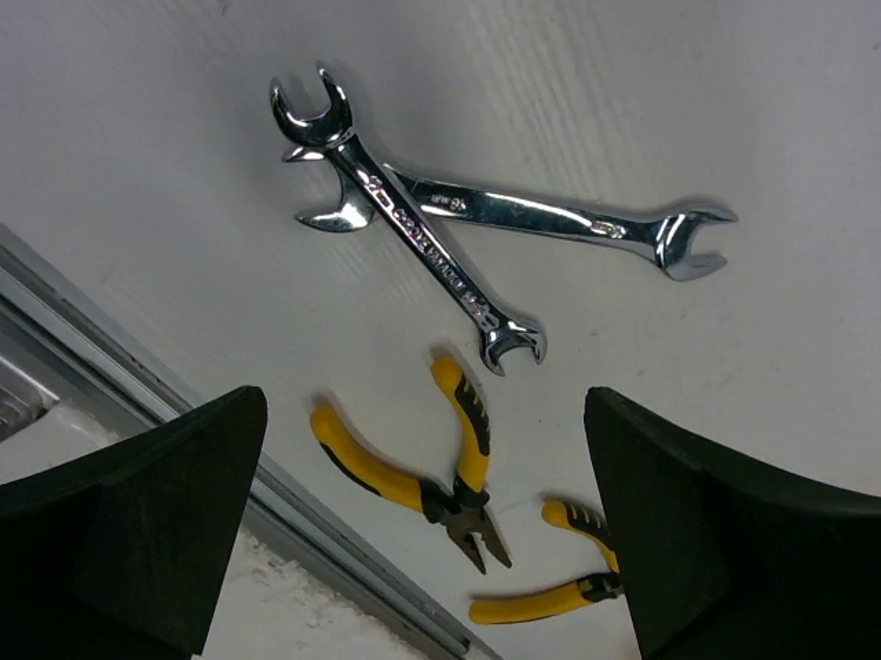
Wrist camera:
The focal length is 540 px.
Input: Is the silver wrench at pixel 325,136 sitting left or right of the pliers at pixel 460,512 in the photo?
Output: Left
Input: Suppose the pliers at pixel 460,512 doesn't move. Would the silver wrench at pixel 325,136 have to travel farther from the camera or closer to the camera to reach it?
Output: Farther
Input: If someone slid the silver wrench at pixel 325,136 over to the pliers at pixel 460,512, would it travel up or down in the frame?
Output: Down
